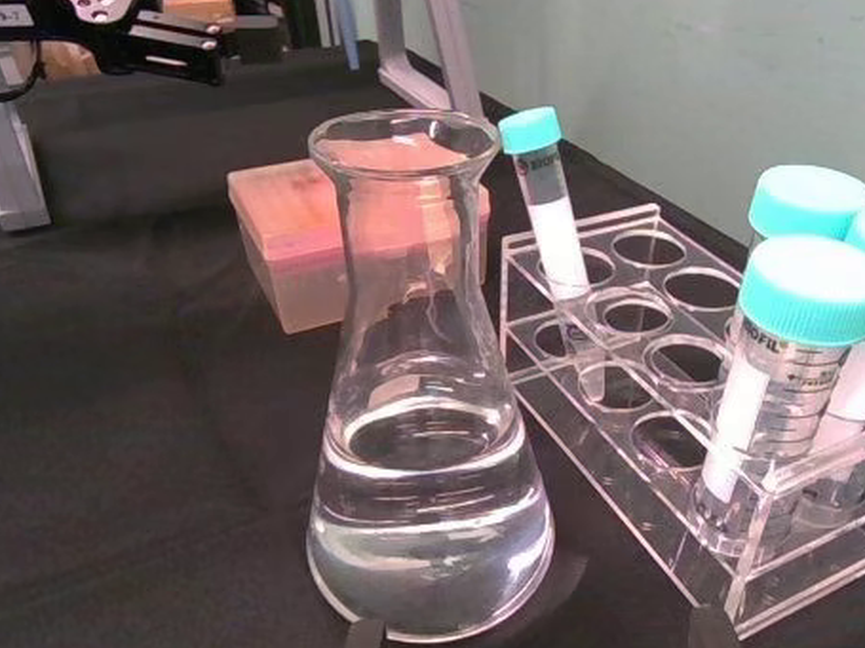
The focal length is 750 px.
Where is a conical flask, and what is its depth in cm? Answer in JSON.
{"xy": [428, 521], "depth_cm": 21.4}
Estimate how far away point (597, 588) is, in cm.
25.6
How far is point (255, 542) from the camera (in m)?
0.267
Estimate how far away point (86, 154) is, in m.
0.538
